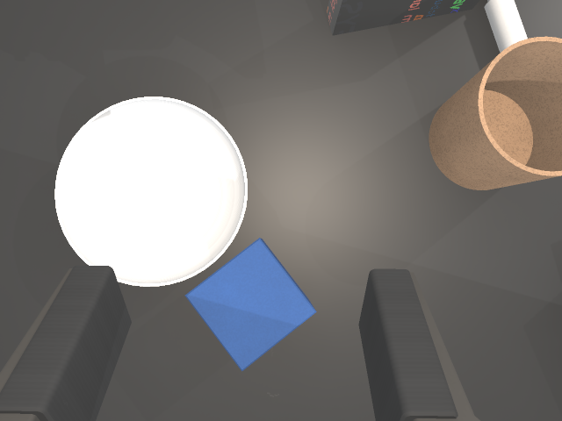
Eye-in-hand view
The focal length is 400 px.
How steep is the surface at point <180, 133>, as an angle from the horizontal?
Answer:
37°
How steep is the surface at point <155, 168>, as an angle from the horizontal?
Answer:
0°
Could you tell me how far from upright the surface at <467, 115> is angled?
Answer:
1°
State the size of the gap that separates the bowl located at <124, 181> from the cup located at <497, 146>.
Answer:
9.6cm
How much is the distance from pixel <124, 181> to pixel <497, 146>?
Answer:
17.2cm
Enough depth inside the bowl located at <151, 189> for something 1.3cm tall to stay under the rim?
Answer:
yep
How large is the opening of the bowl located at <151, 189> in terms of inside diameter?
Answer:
8.5cm
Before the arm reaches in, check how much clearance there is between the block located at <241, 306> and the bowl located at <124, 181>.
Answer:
0.4cm
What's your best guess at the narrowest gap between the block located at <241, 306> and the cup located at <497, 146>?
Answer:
9.5cm
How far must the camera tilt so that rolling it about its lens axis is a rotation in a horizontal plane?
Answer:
5°
